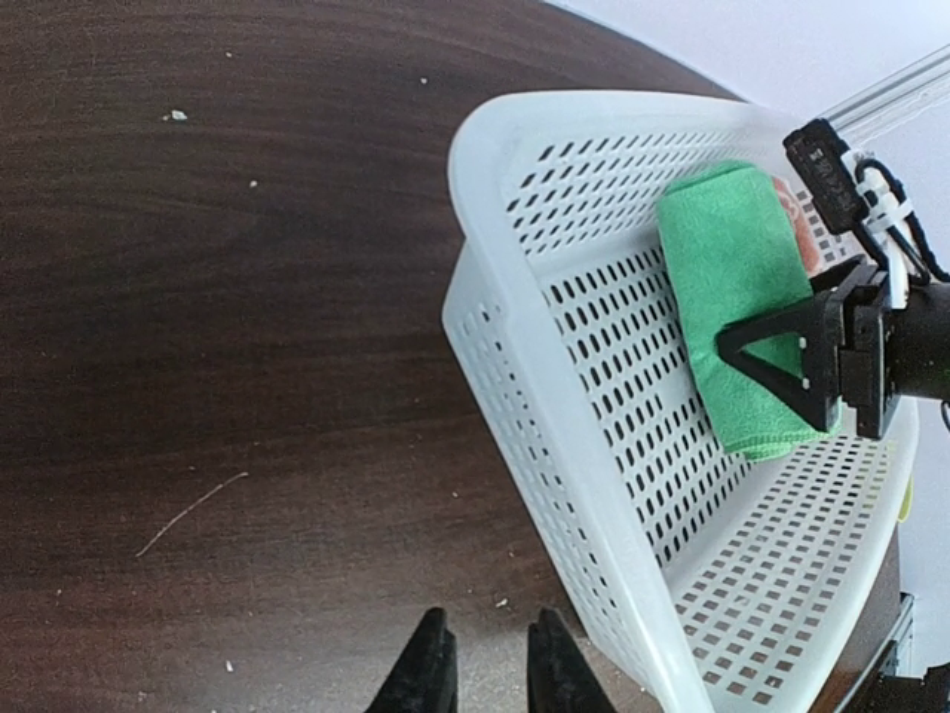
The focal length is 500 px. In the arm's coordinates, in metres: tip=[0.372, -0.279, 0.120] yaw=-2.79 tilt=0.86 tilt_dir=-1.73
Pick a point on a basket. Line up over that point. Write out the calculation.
Basket: at (717, 572)
Going straight down, the gripper lands at: (357, 572)
Error right in the image ~ 0.190 m
Error up in the image ~ -0.012 m
Image right, in the arm's axes = (cos(yaw), sin(yaw)) = (cos(-2.79), sin(-2.79)) = (-0.939, -0.344)
Image up, in the arm's axes = (-sin(yaw), cos(yaw)) = (0.344, -0.939)
Move = error right * image right + error up * image up = 0.190 * (-0.939, -0.344) + (-0.012) * (0.344, -0.939) = (-0.183, -0.054) m
Goal = tip + move = (0.372, -0.279) + (-0.183, -0.054) = (0.189, -0.333) m
Length of the move = sqrt((-0.183)**2 + (-0.054)**2) = 0.191 m
Lined up to begin with (within 0.02 m)? 0.191 >= 0.02, so no
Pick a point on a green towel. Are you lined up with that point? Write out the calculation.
Green towel: at (734, 260)
Going straight down, the gripper lands at: (357, 572)
Error right in the image ~ 0.165 m
Error up in the image ~ 0.150 m
Image right, in the arm's axes = (cos(yaw), sin(yaw)) = (cos(-2.79), sin(-2.79)) = (-0.939, -0.344)
Image up, in the arm's axes = (-sin(yaw), cos(yaw)) = (0.344, -0.939)
Move = error right * image right + error up * image up = 0.165 * (-0.939, -0.344) + 0.150 * (0.344, -0.939) = (-0.103, -0.198) m
Goal = tip + move = (0.372, -0.279) + (-0.103, -0.198) = (0.269, -0.477) m
Length of the move = sqrt((-0.103)**2 + (-0.198)**2) = 0.223 m
Lined up (within 0.02 m)? 0.223 >= 0.02, so no
